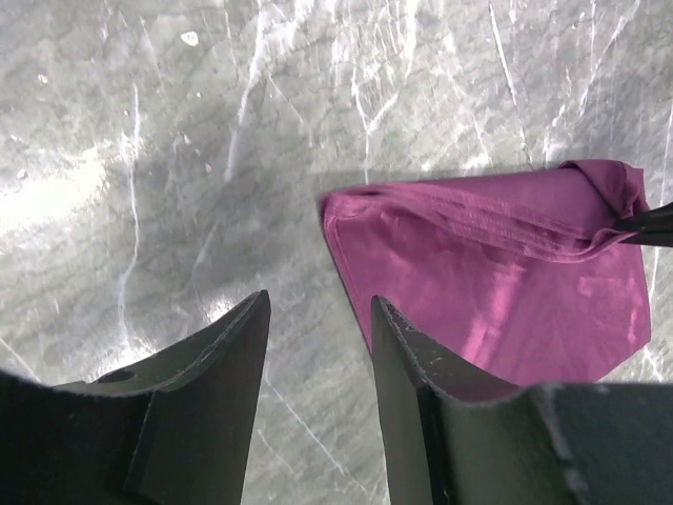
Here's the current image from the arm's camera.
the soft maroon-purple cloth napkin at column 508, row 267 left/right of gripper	right
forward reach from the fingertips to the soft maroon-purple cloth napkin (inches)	4
